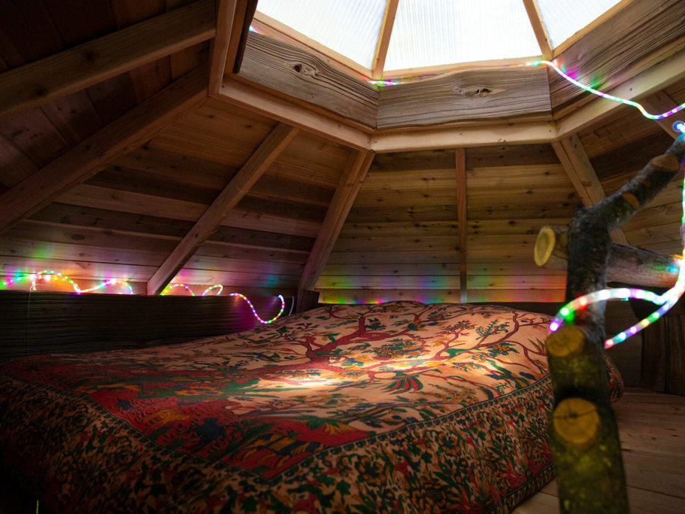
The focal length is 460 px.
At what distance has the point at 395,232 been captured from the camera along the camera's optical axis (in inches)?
129

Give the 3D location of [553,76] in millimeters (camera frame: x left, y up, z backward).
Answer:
(-1060, 909, -2267)

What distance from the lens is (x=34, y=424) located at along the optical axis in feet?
4.20

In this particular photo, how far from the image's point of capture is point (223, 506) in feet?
2.41

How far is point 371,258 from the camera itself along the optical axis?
137 inches

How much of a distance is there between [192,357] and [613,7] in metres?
2.45

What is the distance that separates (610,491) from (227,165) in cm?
238

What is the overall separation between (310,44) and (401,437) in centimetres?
207

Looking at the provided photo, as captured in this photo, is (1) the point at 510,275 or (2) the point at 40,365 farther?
(1) the point at 510,275

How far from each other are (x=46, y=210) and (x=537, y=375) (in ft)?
8.08

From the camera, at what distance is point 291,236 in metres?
3.28

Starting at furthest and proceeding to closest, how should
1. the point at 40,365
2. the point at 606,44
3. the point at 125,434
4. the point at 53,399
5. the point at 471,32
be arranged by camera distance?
the point at 471,32
the point at 606,44
the point at 40,365
the point at 53,399
the point at 125,434

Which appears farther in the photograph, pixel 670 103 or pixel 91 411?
pixel 670 103

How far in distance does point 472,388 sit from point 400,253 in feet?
6.82

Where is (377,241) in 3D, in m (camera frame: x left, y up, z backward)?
(-0.26, 0.12, -3.37)

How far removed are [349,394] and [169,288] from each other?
2.28m

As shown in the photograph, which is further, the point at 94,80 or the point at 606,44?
the point at 606,44

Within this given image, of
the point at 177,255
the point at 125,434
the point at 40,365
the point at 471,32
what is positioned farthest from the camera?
the point at 177,255

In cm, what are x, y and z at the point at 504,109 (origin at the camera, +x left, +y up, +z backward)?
(-84, 77, -235)

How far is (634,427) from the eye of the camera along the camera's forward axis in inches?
72.2

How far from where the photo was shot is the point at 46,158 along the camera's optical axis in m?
2.01

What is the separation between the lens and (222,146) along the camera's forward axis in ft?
8.14

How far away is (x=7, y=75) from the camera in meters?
1.43
